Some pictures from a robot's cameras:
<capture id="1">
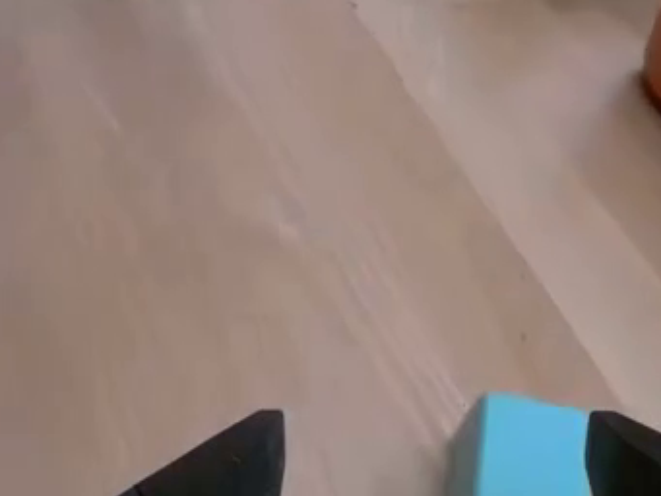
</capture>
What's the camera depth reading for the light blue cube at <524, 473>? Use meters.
0.147
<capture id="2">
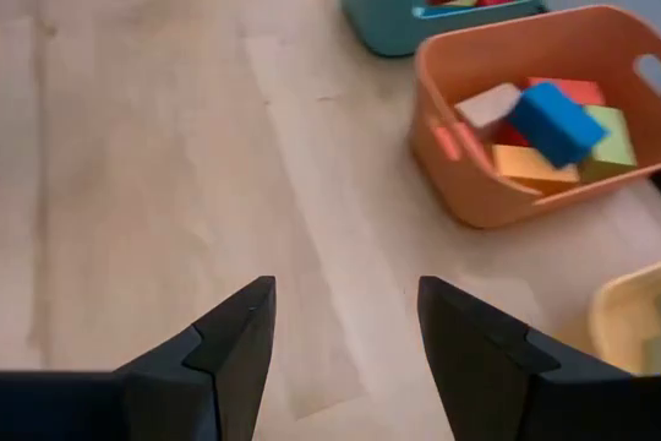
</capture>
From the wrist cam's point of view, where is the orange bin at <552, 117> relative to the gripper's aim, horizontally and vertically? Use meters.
right by 0.166, up by 0.027
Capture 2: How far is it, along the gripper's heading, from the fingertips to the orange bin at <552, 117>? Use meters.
0.200
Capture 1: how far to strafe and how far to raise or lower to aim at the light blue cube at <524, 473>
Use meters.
right by 0.024, down by 0.029
